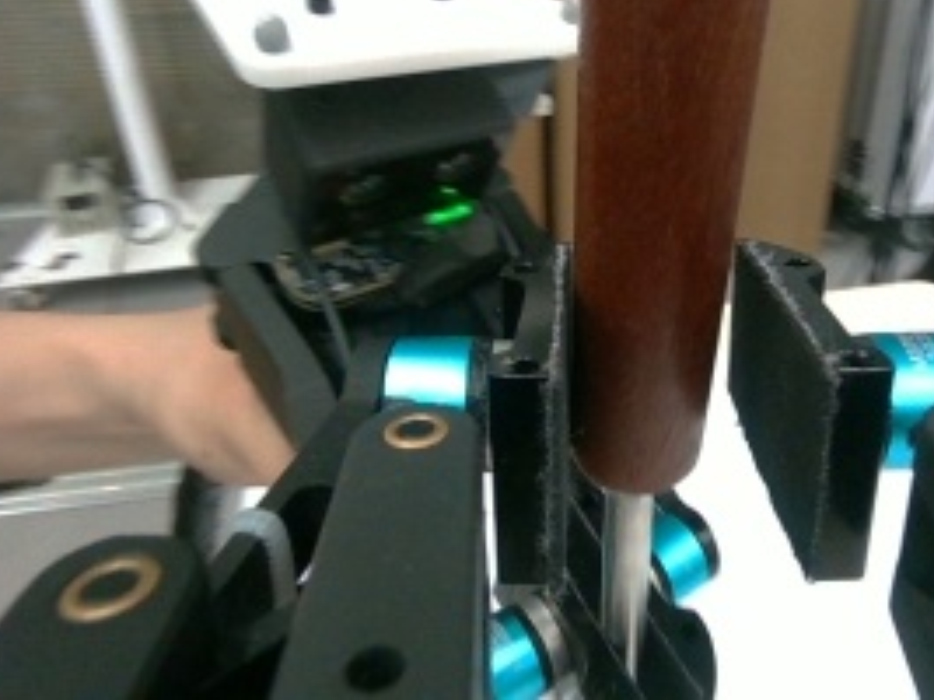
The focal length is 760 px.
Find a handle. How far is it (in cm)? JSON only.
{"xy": [676, 159], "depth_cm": 7.9}
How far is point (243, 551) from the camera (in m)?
0.062
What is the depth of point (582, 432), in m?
0.098
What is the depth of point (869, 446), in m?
0.073
